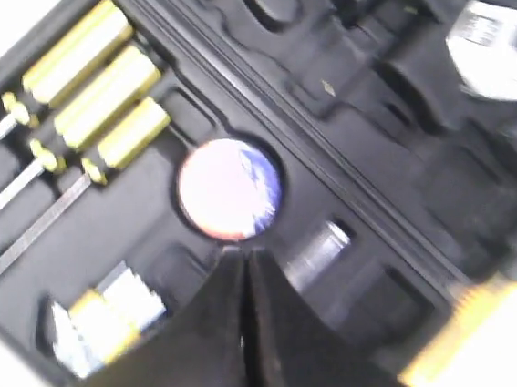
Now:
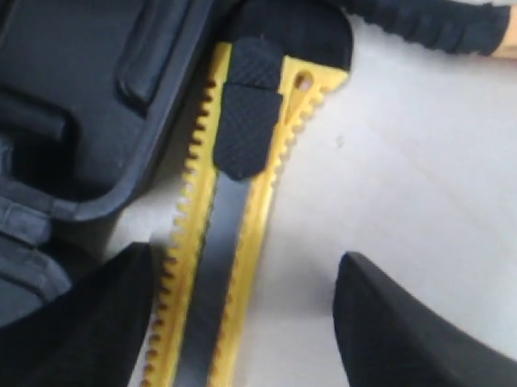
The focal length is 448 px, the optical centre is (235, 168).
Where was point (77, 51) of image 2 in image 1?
[466, 201]
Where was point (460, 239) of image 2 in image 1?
out of view
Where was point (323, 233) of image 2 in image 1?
out of view
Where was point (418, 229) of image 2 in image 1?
out of view
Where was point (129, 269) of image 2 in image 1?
on the gripper
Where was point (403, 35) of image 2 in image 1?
out of view
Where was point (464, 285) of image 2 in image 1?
out of view
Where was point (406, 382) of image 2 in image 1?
on the gripper
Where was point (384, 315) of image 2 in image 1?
on the gripper
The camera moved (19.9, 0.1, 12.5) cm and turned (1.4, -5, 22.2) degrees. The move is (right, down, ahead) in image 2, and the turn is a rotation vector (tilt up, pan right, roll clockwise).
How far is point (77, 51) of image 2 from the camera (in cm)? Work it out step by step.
Match in image 1: (466, 201)
Lens distortion: small
With the camera's turn undone = (466, 201) rotated by (-1.4, 5, -22.2) degrees = (514, 112)
Disparity in x = 514 - 77 = 437 px
Pixels from centre = 514 - 235 = 279 px
Depth = (focal length * move right - pixels from centre * move ahead) / disparity = (448 * 19.9 - 279 * 12.5) / 437 = (8915.2 - 3487.5) / 437 = 5427.7 / 437 = 12.4 cm
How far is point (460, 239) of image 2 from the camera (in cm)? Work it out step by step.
Match in image 1: out of view, so can't triangulate
Depth by eye: about 12.3 cm
